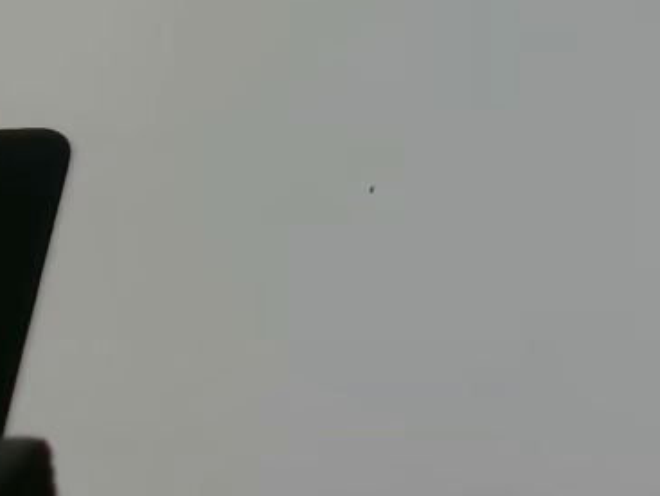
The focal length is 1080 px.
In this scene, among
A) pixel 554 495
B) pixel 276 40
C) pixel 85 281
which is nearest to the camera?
pixel 554 495

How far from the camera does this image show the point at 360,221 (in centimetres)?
48.6

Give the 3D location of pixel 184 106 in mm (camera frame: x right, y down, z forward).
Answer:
(-73, -71, 548)

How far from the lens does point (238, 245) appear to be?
0.484 meters

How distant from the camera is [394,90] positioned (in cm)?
54.2

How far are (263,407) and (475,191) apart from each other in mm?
142

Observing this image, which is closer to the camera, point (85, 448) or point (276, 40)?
point (85, 448)

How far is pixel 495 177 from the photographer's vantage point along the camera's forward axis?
496 mm

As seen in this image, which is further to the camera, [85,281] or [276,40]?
[276,40]

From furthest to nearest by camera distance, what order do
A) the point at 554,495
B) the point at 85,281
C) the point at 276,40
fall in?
the point at 276,40 > the point at 85,281 > the point at 554,495

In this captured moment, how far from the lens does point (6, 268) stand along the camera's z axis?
482 mm

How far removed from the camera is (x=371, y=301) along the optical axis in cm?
45.7

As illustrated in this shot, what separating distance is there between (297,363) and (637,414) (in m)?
0.134

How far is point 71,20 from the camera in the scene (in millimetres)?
603

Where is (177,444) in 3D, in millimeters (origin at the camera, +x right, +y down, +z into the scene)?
(-58, 75, 421)

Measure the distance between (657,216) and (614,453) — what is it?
12.2 centimetres

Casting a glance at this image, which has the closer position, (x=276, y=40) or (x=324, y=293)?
(x=324, y=293)

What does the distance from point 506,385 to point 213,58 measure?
250 millimetres

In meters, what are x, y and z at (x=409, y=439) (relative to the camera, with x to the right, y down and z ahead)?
(0.030, 0.072, 0.412)

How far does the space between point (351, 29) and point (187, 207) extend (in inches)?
5.75

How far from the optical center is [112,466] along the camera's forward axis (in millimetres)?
418

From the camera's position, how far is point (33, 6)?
615 mm

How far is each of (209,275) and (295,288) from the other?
0.127 ft
